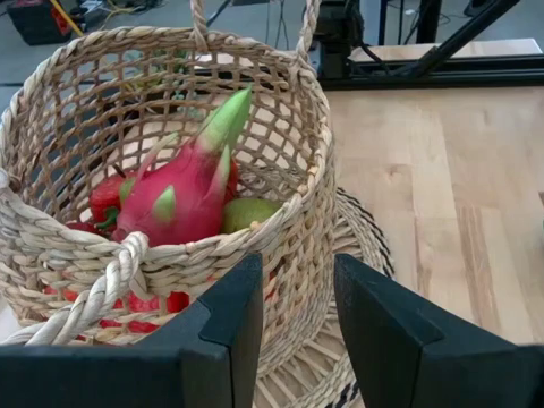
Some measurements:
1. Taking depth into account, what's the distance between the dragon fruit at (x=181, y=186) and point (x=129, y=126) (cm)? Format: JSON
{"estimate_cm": 18.9}
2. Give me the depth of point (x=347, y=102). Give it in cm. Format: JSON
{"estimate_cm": 63.5}
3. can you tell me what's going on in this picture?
a black gripper is positioned by a woven basket holding a dragon fruit and other red and green produce, on a light wooden table.
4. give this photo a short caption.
dragon fruit in a woven basket
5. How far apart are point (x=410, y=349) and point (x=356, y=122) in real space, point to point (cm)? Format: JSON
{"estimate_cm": 56.2}
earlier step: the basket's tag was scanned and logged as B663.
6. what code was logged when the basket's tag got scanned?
the tag was logged as B663.
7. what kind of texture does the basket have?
it has an open, woven lattice texture with a thick braided rim.
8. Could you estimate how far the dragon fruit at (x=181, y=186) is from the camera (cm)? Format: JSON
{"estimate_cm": 30.6}
